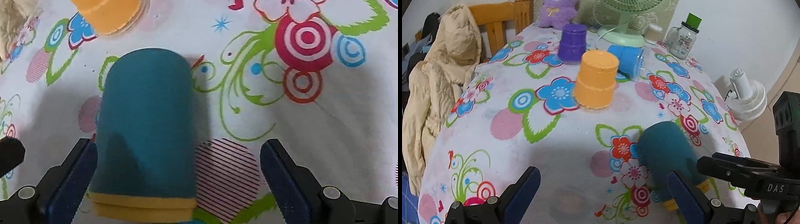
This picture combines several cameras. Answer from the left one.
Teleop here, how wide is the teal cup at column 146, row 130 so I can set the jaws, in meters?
0.062 meters

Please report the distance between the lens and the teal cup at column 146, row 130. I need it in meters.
0.131 meters

